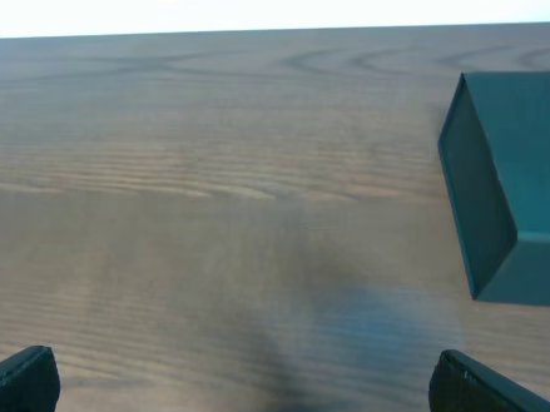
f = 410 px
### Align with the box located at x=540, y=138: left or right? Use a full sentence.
For alignment with the box located at x=540, y=138, the direction of travel is right.

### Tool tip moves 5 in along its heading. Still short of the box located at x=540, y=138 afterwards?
yep

